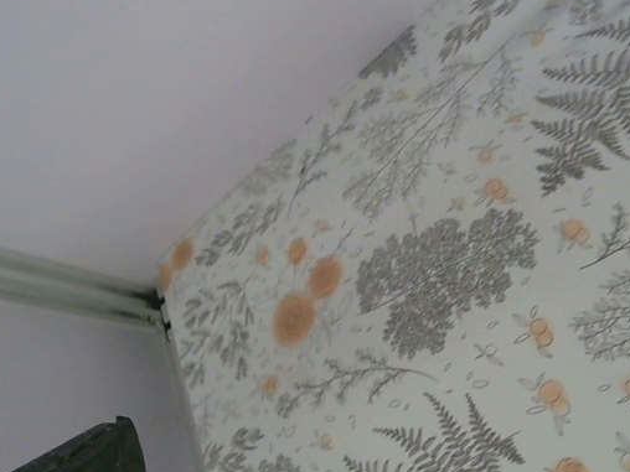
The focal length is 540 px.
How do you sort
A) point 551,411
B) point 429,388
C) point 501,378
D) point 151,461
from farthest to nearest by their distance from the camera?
point 151,461
point 429,388
point 501,378
point 551,411

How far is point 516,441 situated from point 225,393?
0.774 feet

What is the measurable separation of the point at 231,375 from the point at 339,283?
120 millimetres

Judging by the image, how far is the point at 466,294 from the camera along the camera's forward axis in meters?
0.33

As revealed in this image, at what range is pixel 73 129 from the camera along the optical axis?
404 millimetres

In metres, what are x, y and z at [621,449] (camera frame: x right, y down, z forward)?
(0.154, 0.107, 0.249)

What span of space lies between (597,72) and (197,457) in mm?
406

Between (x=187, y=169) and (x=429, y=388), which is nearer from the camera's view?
(x=429, y=388)

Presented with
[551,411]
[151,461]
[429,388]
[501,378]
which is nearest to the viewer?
[551,411]

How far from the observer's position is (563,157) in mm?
315

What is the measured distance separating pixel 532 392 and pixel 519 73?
0.21m

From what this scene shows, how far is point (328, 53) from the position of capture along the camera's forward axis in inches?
16.89

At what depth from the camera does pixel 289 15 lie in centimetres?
39.2

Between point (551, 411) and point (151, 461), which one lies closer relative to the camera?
point (551, 411)

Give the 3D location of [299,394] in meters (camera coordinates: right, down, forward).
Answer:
(-0.010, 0.114, 0.386)

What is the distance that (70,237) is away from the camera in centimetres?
48.2

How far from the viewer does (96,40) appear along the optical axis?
1.182 feet

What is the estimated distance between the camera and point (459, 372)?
315 millimetres

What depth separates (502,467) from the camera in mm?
282

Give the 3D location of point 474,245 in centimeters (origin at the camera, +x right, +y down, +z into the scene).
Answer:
(10.3, 0.6, 33.6)

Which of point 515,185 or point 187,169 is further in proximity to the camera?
point 187,169

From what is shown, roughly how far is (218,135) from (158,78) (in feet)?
0.24

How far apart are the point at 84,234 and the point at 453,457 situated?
1.172ft
